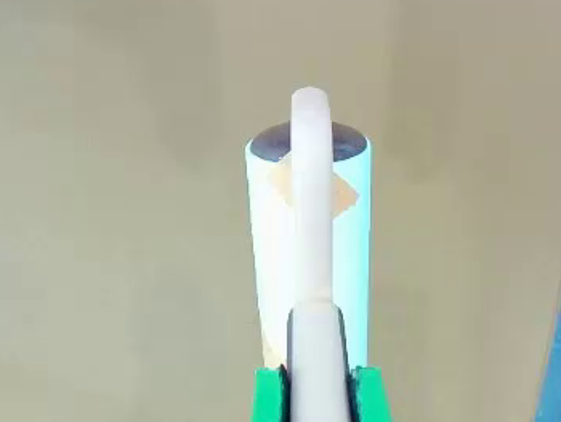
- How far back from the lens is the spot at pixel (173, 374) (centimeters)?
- 43.6 centimeters.
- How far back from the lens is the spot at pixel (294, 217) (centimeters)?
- 18.9 centimeters.
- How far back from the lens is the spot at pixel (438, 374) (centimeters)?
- 40.5 centimeters.
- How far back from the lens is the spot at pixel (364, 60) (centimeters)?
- 36.8 centimeters.
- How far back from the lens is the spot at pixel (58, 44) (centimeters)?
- 39.4 centimeters.
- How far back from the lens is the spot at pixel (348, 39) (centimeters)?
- 36.6 centimeters.
